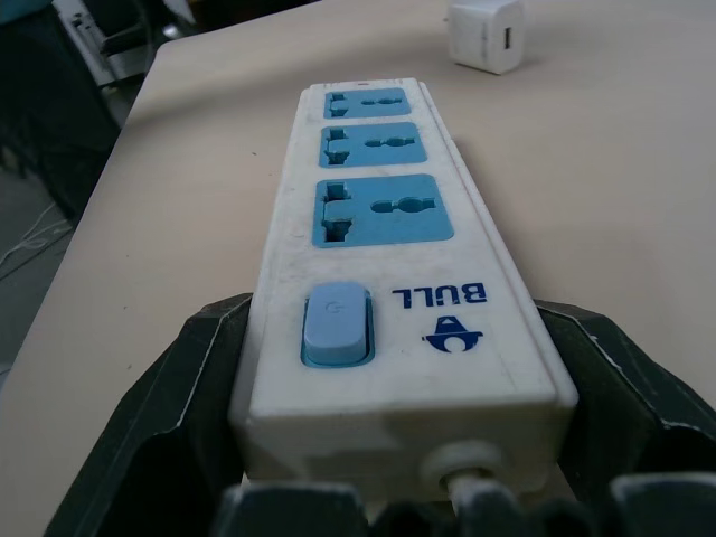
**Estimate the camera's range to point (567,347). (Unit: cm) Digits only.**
7

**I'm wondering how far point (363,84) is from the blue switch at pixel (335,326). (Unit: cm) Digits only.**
14

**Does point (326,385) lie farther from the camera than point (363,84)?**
no

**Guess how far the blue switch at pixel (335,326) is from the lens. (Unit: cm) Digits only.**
7

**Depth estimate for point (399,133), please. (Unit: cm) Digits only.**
14

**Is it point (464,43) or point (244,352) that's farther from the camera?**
point (464,43)

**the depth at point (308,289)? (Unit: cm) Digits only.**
8

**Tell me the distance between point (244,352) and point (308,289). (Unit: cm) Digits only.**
2

